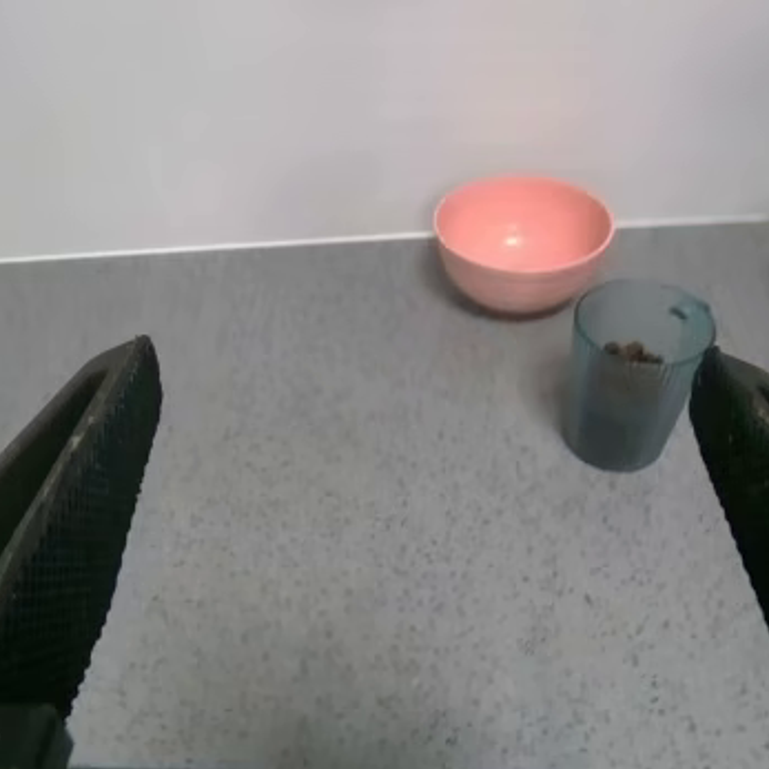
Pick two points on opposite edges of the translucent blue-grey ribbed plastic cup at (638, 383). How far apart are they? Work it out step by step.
Physical size ≈ 12.5 cm
Edges: (629, 469), (649, 282)
Size in the image = √((649 - 629)² + (469 - 282)²) = 188 px
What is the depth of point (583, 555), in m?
0.446
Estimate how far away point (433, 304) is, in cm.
63.7
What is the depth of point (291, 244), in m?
0.715
